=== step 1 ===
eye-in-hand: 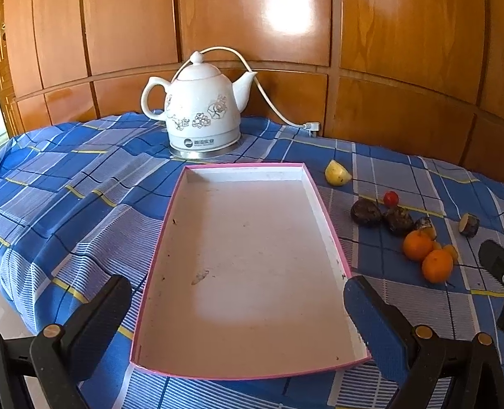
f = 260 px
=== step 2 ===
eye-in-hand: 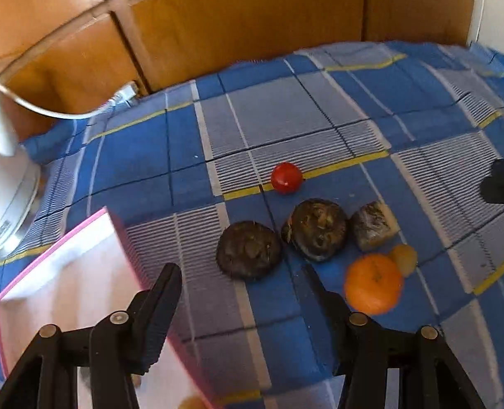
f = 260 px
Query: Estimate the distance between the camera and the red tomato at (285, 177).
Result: Close to 19.9 cm.
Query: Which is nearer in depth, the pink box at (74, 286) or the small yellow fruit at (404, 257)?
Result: the small yellow fruit
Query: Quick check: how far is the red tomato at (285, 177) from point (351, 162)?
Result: I'd say 7.0 cm.
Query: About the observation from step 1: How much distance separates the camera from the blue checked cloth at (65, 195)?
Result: The depth is 35.8 cm.
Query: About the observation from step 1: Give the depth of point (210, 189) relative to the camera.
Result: 37.9 cm or so.
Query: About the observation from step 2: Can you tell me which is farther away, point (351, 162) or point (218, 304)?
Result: point (351, 162)
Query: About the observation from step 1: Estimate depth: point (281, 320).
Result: 21.5 cm or so.
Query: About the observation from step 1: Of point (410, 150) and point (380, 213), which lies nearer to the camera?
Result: Point (380, 213) is closer.
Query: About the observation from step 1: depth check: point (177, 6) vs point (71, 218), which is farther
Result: That's point (177, 6).
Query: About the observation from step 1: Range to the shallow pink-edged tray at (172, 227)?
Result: Depth: 30.1 cm.
